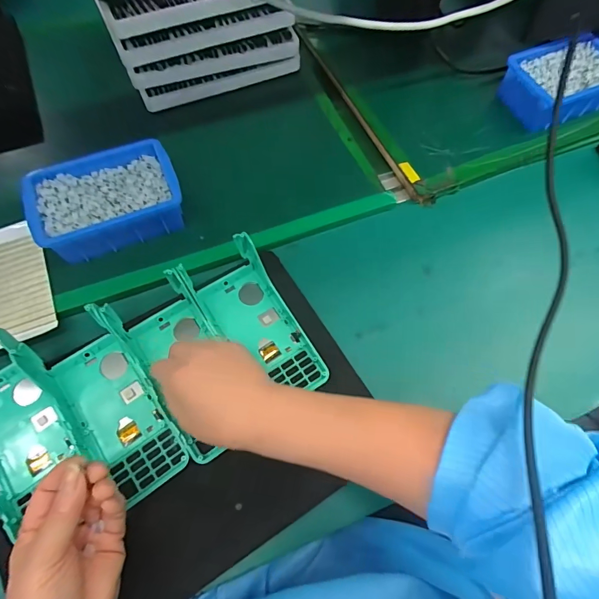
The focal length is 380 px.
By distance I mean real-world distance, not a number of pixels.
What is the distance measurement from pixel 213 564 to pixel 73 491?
0.14 metres

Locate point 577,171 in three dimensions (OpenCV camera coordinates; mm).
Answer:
(369, -169, 508)

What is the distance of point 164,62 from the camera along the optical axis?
1.599 ft

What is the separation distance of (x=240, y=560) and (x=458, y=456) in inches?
8.48

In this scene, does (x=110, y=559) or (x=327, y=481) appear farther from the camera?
(x=327, y=481)

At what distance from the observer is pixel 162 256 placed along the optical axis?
1.490 feet

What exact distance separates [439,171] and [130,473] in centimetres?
48.0

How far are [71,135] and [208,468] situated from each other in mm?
472

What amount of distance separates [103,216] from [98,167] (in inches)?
2.58

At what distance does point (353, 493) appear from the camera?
348 mm

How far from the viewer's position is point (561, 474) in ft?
0.71

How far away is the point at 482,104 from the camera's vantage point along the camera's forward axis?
55.5 centimetres

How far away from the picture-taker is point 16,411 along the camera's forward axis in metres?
0.37

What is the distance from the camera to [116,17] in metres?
0.43

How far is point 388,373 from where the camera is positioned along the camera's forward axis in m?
0.43

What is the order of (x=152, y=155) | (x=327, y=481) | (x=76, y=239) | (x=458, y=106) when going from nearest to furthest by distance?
(x=327, y=481)
(x=76, y=239)
(x=152, y=155)
(x=458, y=106)

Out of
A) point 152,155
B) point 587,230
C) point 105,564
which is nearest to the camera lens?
point 105,564

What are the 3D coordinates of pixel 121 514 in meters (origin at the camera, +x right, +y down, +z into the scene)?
(-0.135, 0.163, 0.290)

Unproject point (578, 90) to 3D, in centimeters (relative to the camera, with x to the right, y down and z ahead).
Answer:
(37.2, -27.9, 51.0)

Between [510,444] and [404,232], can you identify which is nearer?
[510,444]

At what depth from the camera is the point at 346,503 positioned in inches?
13.73

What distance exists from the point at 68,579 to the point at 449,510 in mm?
251

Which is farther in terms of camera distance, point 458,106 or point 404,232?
point 458,106
